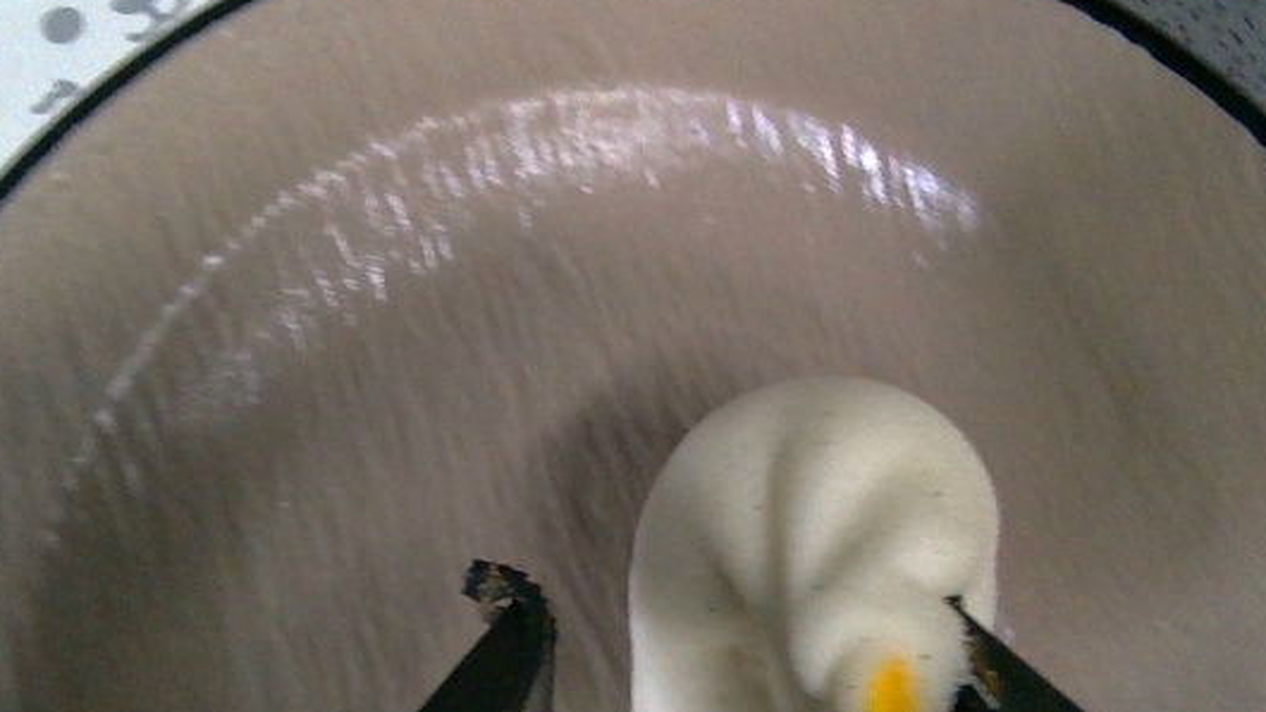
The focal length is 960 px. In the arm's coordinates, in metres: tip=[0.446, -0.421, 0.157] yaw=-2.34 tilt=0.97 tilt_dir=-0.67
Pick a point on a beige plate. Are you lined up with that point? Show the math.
Beige plate: at (376, 295)
Where the gripper would land, going straight down: (714, 618)
Error right in the picture ≈ -0.054 m
Error up in the picture ≈ 0.058 m
Picture right, in the arm's axes = (cos(yaw), sin(yaw)) = (cos(-2.34), sin(-2.34)) = (-0.696, -0.718)
Picture up, in the arm's axes = (-sin(yaw), cos(yaw)) = (0.718, -0.696)
Move = error right · picture right + error up · picture up = -0.054 · (-0.696, -0.718) + 0.058 · (0.718, -0.696) = (0.079, -0.002) m
Target = tip + move = (0.446, -0.421) + (0.079, -0.002) = (0.525, -0.423) m
Distance to move = √(0.079² + (-0.002)²) = 0.079 m
Lined up (within 0.02 m)? 0.079 ≥ 0.02, so no
